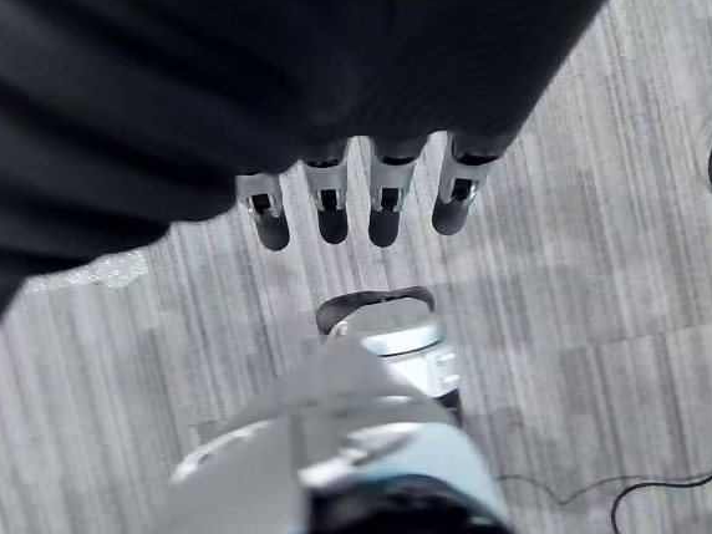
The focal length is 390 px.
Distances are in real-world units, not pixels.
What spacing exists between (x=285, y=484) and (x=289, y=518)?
0.038 ft

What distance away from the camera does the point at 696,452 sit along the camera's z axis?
0.65 meters

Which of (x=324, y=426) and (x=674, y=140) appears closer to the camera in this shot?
(x=324, y=426)

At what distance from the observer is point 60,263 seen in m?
0.09

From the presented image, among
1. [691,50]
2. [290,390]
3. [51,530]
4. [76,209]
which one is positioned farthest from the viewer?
[51,530]

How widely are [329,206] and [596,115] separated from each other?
2.018ft

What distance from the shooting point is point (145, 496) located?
71.2cm

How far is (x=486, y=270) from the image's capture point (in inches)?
25.37

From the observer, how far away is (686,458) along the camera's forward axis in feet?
2.14

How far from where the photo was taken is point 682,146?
613 mm

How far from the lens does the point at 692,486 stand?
65.7 centimetres

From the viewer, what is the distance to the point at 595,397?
2.126 ft

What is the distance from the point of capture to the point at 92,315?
2.220ft

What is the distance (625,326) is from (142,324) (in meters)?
0.79

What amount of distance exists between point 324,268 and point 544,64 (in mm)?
560

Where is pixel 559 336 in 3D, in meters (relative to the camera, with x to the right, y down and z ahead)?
(0.321, 0.111, 0.650)

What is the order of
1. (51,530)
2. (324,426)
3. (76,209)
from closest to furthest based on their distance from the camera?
1. (76,209)
2. (324,426)
3. (51,530)

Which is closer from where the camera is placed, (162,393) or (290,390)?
(290,390)

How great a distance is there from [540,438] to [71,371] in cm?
83.4

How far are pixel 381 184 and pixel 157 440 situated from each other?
2.430 ft

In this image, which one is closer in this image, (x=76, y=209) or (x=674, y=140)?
(x=76, y=209)

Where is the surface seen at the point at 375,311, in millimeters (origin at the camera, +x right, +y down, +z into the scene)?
(17, 42, 368)

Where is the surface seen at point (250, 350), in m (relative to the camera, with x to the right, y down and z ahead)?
(-0.181, 0.143, 0.657)
